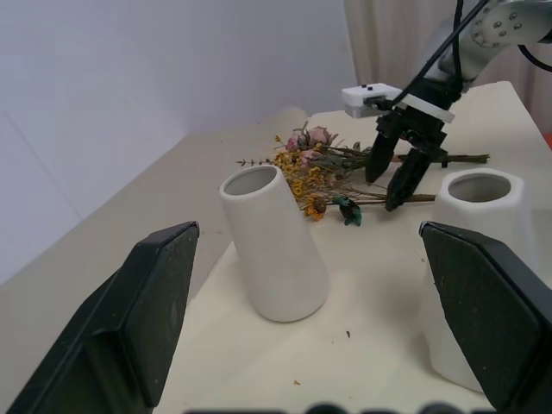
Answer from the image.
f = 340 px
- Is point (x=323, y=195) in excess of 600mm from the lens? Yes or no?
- No.
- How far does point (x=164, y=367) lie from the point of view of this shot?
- 75mm.
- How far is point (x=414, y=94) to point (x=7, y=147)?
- 664mm.
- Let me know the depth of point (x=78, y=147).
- 707mm.
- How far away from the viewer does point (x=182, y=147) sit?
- 890mm.
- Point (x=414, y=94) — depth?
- 345mm.
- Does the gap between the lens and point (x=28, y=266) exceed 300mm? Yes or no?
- Yes.
